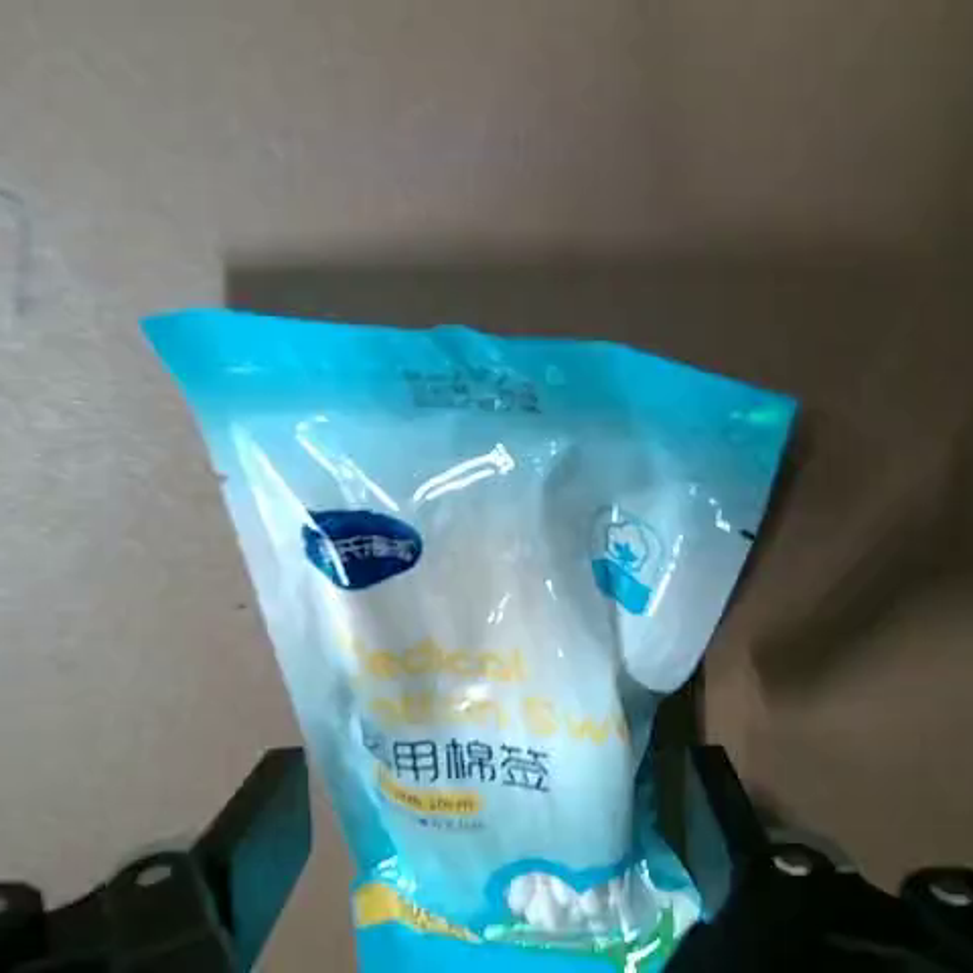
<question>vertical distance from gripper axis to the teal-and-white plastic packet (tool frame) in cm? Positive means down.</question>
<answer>-4.9</answer>
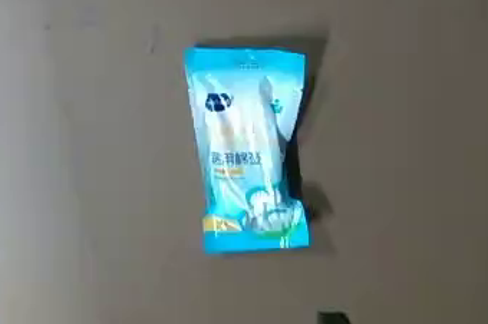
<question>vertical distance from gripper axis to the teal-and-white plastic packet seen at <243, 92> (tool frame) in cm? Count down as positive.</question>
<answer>-4.6</answer>
